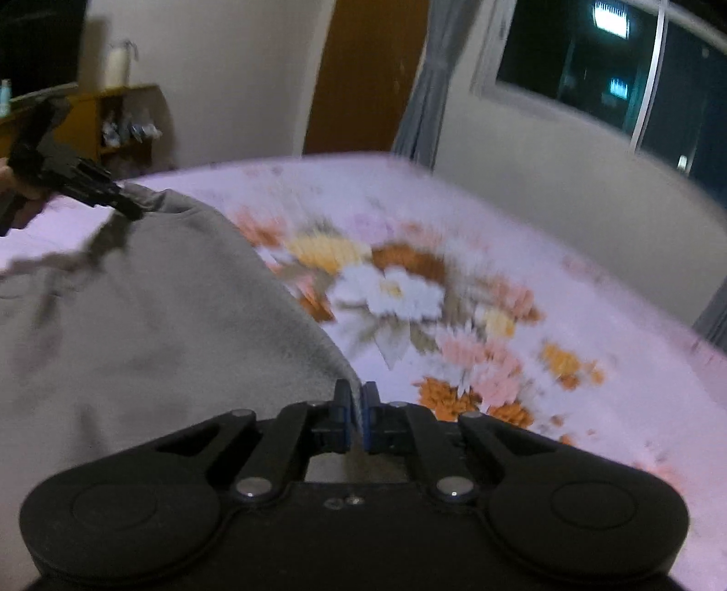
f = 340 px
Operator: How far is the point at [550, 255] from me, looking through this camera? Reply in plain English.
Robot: That's 75.4 cm.
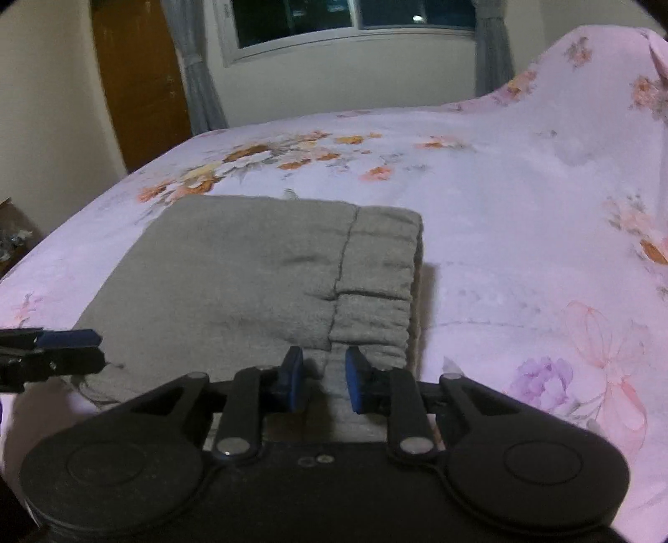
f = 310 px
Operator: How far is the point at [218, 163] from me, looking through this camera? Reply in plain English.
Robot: That's 67.5 cm.
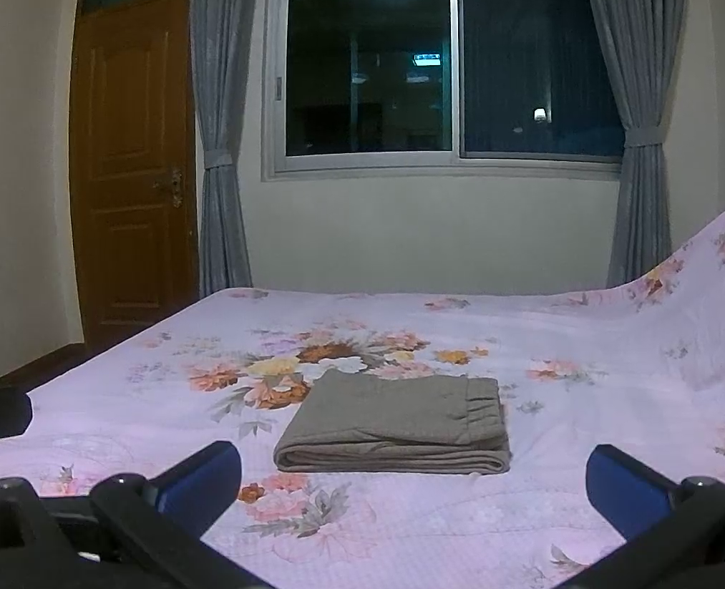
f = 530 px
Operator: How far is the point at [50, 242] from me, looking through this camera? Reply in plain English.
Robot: That's 252.3 cm.
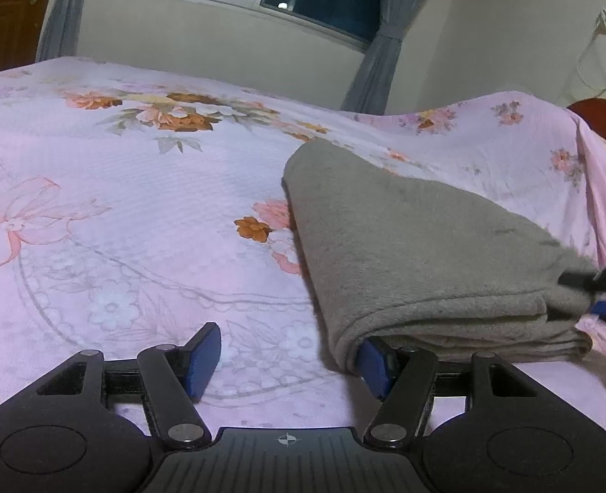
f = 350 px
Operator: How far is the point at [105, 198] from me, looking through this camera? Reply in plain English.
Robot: That's 22.0 cm.
